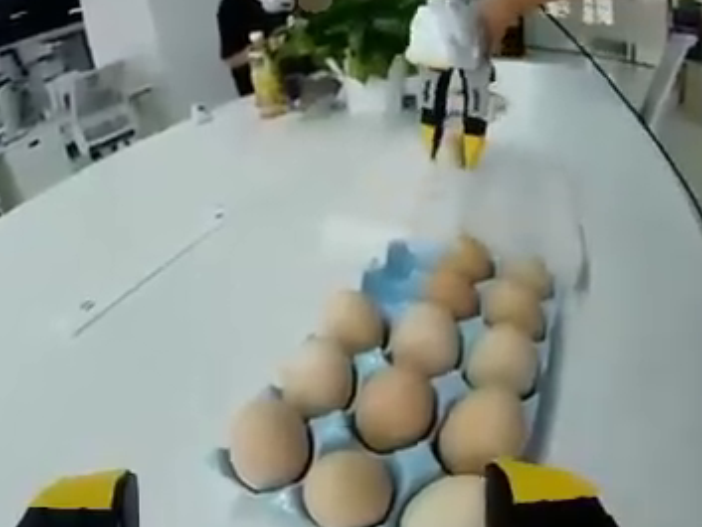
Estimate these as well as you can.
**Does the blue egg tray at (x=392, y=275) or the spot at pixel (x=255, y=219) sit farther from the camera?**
The spot at pixel (x=255, y=219) is further away.

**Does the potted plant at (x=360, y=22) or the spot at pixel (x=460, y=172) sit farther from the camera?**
The potted plant at (x=360, y=22) is further away.

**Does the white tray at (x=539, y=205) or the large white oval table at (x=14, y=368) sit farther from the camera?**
The white tray is further away.

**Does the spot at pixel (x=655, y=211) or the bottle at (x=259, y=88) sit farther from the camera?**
The bottle at (x=259, y=88) is further away.

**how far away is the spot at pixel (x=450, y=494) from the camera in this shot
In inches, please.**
Depth: 6.1in.

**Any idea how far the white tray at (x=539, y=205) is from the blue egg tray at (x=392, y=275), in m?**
Around 0.229m, point to point.

